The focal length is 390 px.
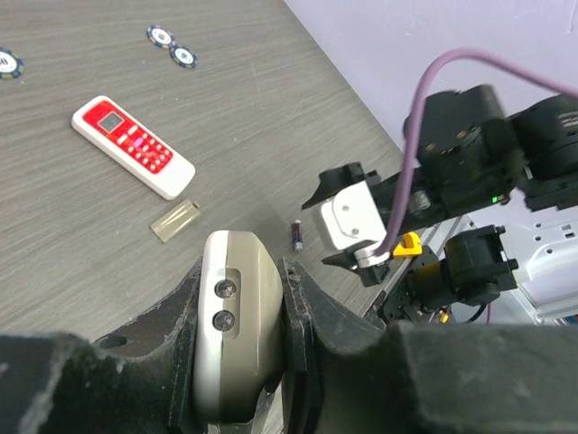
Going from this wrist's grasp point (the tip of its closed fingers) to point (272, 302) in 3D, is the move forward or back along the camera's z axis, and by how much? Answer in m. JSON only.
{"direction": "back", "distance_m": 0.053}

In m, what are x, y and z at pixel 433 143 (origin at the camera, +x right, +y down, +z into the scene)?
(0.107, -0.055, 0.298)

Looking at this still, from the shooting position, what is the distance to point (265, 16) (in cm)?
72.5

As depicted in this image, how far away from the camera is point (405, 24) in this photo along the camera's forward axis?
2.424 ft

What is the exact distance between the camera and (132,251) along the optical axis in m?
0.367

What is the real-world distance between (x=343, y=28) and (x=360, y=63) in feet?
0.256

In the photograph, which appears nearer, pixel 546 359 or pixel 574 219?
pixel 546 359

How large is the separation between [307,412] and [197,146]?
44.3 centimetres

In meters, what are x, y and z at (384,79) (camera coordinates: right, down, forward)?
(0.189, -0.276, 0.798)

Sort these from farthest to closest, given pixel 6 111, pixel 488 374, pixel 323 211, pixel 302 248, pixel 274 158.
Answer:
pixel 274 158, pixel 302 248, pixel 6 111, pixel 323 211, pixel 488 374

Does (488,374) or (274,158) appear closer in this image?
(488,374)

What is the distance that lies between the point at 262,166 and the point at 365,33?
1.393 ft

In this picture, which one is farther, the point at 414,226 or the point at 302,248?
the point at 302,248

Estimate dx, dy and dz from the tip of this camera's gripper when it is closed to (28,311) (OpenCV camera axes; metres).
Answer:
(-0.193, 0.057, 0.144)

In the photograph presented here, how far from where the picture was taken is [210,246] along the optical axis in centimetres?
10.0

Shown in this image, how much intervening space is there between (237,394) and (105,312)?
0.292 metres

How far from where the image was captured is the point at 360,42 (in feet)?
2.593

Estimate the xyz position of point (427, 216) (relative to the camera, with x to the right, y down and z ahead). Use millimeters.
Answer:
(124, 0, 364)

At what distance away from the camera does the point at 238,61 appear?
0.612 m

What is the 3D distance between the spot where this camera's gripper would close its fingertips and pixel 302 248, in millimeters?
366

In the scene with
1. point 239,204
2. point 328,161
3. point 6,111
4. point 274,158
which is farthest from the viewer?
point 328,161

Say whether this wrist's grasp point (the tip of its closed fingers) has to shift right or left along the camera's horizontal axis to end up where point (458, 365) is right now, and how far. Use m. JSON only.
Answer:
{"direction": "right", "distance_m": 0.029}

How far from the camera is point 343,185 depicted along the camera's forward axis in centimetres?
38.3

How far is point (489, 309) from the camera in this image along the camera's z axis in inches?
28.05

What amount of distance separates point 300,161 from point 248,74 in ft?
0.538

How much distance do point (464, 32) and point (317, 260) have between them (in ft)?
1.628

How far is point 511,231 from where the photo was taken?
50.6 centimetres
